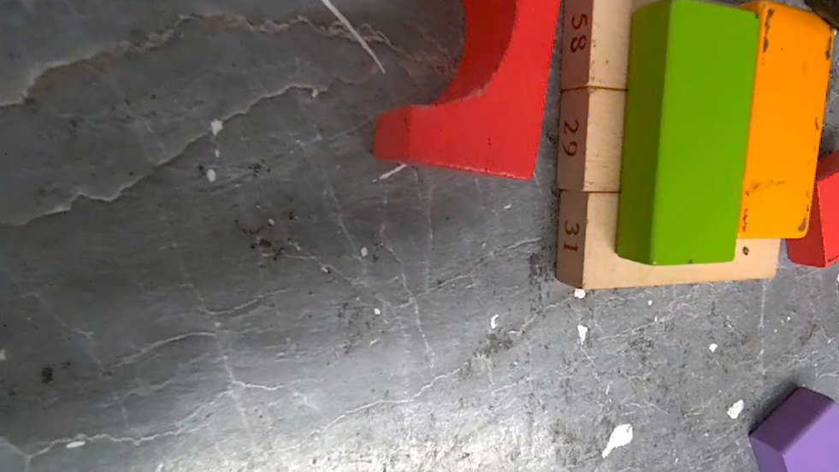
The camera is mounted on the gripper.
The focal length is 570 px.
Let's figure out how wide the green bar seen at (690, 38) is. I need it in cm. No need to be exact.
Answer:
3
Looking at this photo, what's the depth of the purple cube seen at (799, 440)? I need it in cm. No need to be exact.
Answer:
20
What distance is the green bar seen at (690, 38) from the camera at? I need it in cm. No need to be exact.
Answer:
14
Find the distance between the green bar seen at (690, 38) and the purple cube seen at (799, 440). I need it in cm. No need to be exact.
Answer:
14
